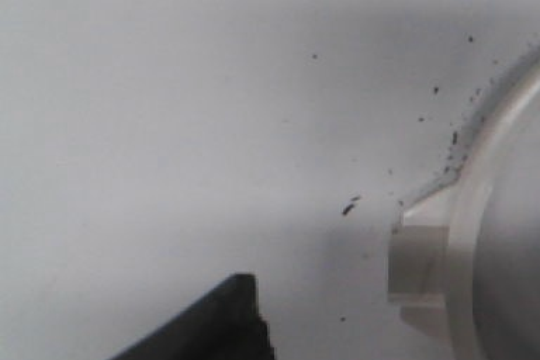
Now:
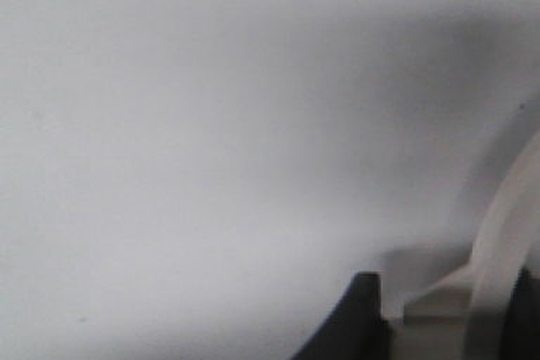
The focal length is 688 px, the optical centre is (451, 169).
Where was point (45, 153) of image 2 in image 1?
out of view
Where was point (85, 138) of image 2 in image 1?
out of view
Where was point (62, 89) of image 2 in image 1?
out of view
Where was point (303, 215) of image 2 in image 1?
out of view
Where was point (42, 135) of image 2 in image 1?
out of view
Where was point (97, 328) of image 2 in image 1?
out of view
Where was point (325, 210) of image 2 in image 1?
out of view
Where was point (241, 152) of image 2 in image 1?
out of view
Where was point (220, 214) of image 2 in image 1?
out of view
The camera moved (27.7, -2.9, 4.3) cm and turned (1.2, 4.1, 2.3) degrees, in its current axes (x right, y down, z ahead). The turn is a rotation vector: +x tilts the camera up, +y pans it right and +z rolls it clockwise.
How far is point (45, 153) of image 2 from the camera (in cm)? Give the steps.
In image 1: out of view, so can't triangulate
Estimated depth ~ 12.9 cm
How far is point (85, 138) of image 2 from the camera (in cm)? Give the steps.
In image 1: out of view, so can't triangulate
Estimated depth ~ 13.0 cm
